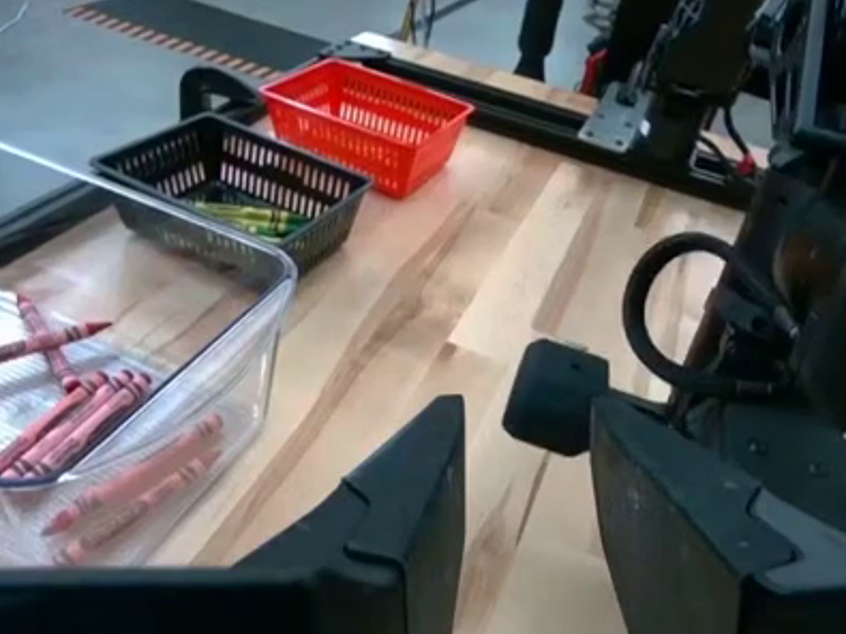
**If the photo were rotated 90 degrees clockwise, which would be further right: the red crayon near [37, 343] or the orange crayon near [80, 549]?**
the red crayon

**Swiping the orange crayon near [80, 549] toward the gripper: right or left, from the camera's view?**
right

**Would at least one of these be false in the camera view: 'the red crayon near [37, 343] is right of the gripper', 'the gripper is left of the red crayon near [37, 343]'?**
yes

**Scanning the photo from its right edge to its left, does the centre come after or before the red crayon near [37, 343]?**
before

